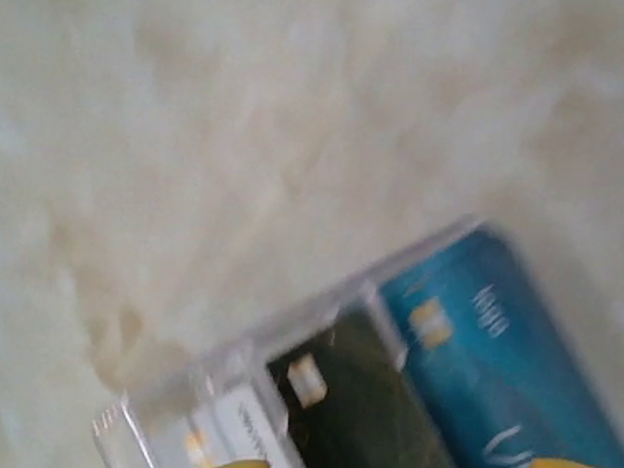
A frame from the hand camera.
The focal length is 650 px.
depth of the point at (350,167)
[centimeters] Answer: 23.7 cm.
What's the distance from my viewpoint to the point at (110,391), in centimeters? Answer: 21.0 cm.
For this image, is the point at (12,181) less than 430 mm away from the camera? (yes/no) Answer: Yes.
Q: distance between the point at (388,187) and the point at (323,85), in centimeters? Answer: 4.6 cm.
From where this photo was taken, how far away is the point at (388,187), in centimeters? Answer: 23.6 cm.
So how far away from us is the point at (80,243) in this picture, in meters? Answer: 0.221 m.
